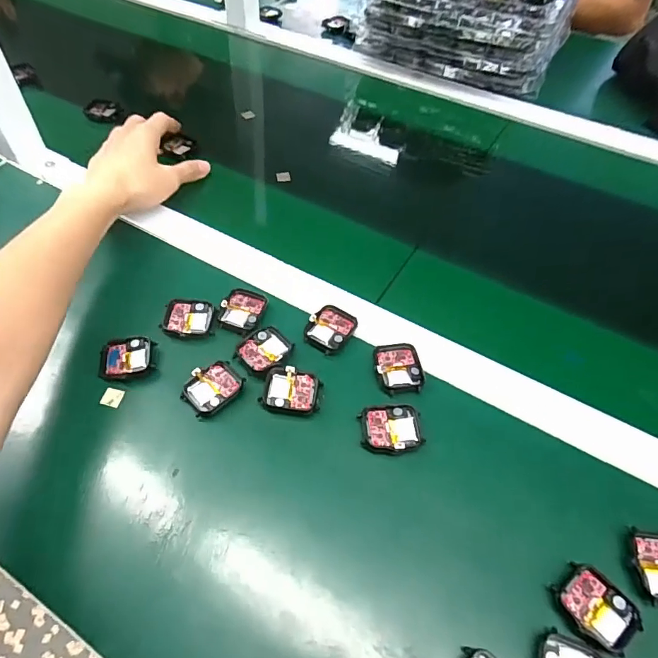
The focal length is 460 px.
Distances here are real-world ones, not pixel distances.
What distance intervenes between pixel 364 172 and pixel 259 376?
2.386 feet

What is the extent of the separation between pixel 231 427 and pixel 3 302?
0.579 feet

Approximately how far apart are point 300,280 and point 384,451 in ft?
0.622

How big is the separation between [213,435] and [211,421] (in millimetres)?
11

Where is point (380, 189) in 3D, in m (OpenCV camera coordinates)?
(0.101, -0.282, 0.999)

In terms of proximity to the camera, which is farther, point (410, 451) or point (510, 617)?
point (410, 451)

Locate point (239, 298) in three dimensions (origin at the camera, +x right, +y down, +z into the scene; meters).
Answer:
(-0.084, -0.026, 0.426)

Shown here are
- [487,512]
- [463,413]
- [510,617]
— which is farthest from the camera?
[463,413]

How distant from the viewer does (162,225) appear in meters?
0.480

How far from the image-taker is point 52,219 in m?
0.363

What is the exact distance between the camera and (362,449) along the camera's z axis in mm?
352

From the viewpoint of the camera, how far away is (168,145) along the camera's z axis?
1.872 feet

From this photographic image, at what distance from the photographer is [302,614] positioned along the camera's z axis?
0.994 feet

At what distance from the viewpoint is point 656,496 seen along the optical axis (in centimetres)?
34.4

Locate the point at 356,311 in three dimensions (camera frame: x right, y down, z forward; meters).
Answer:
(0.023, -0.014, 0.428)

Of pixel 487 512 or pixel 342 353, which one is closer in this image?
pixel 487 512

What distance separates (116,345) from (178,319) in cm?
5.7

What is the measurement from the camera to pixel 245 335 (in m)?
0.403

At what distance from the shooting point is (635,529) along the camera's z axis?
0.328 meters

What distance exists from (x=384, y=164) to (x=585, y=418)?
72.2 cm

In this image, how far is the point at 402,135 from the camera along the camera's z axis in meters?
0.815

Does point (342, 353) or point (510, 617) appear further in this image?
point (342, 353)

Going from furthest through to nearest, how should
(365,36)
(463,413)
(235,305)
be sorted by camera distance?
1. (365,36)
2. (235,305)
3. (463,413)
